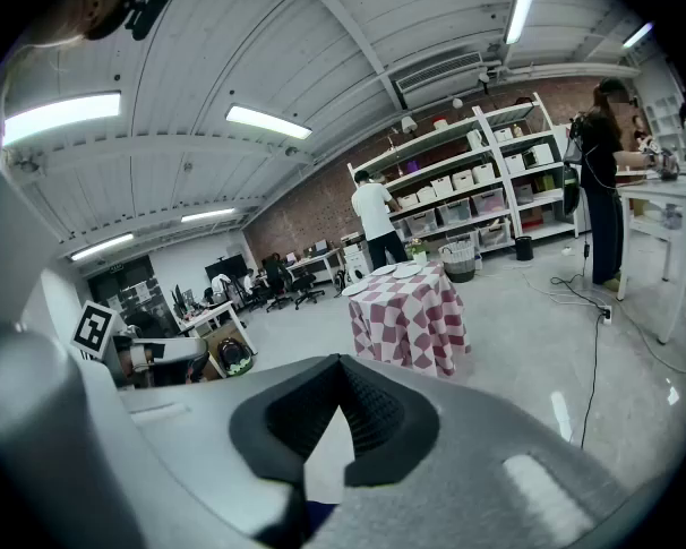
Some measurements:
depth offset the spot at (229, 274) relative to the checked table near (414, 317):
3.8m
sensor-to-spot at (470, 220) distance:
1.8m
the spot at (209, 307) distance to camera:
1.8m
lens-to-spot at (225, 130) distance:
1.6m
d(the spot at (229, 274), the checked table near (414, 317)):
5.2m
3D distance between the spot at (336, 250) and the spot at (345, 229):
0.5m
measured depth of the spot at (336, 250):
3.5m
